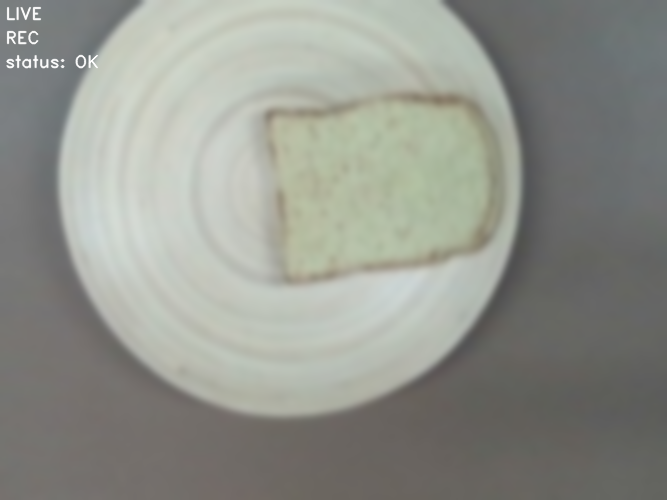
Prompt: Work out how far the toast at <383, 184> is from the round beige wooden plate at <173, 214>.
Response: 14.7 cm.

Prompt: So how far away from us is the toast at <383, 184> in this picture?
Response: 57.8 cm.

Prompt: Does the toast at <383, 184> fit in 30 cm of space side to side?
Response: Yes.

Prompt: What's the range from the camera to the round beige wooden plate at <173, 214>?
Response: 62.3 cm.

